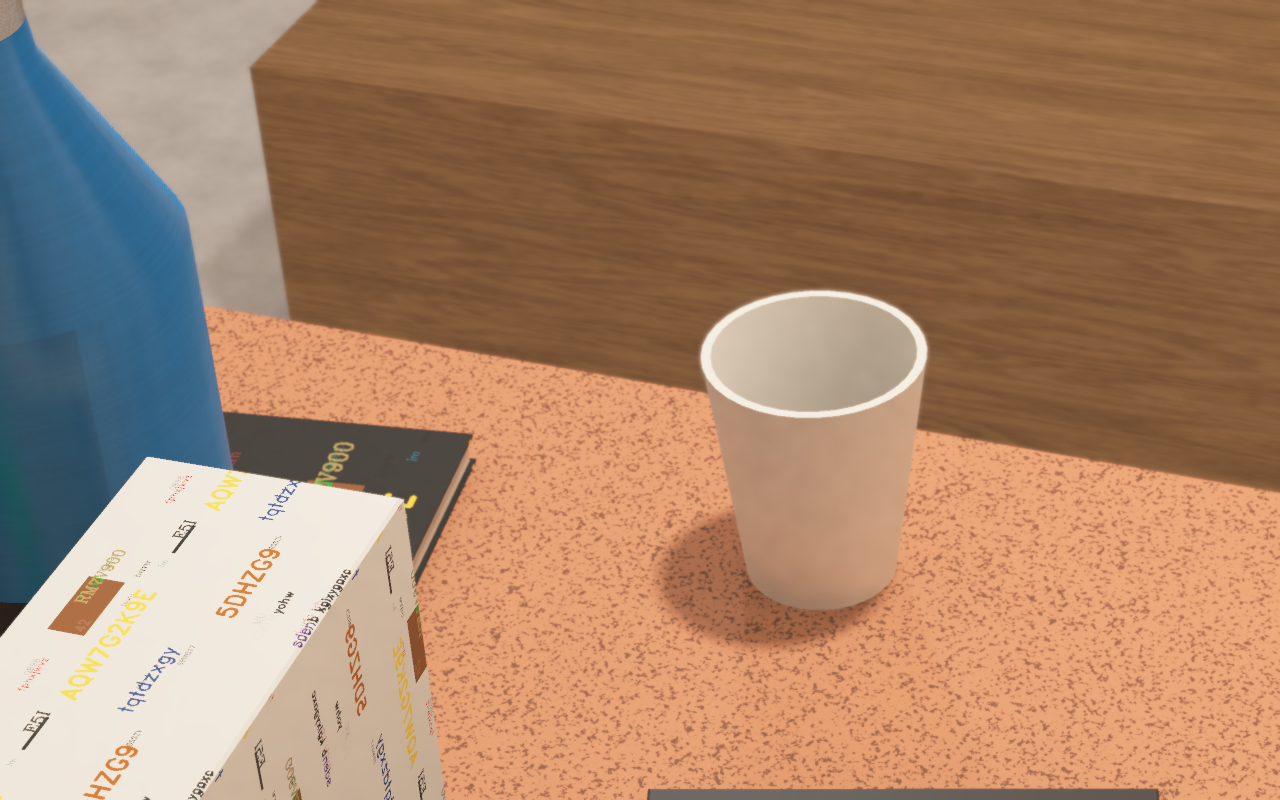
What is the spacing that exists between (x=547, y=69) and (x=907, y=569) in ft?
4.041

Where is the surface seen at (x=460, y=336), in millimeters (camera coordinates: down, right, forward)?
(-49, -139, 2267)

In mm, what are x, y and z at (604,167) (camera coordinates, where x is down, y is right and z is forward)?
(-169, -26, 2123)

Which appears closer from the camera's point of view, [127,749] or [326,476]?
[127,749]

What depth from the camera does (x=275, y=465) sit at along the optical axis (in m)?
1.022

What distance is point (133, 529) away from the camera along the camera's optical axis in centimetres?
66.2

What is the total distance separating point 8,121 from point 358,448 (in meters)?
0.355

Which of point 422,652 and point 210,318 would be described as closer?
point 422,652

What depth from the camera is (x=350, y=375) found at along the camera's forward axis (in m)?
1.087

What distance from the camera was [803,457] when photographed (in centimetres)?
91.0

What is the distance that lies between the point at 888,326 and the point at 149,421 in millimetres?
304

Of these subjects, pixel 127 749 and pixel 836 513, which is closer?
pixel 127 749

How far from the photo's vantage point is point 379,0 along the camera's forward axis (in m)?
2.264

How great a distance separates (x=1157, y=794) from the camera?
0.842 m

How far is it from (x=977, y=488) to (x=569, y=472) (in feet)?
0.468

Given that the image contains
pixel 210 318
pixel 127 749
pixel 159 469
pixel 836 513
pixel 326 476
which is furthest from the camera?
pixel 210 318

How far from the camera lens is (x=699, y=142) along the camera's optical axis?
2078 millimetres

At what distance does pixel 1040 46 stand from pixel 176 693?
1601mm

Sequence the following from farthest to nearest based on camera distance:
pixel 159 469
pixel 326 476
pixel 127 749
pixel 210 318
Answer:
1. pixel 210 318
2. pixel 326 476
3. pixel 159 469
4. pixel 127 749

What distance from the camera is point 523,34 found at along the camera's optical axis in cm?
220.2

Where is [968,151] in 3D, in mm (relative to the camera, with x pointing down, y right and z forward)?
(-172, 227, 2017)

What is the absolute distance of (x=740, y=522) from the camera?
953 millimetres

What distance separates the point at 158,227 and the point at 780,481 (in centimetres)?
27.1
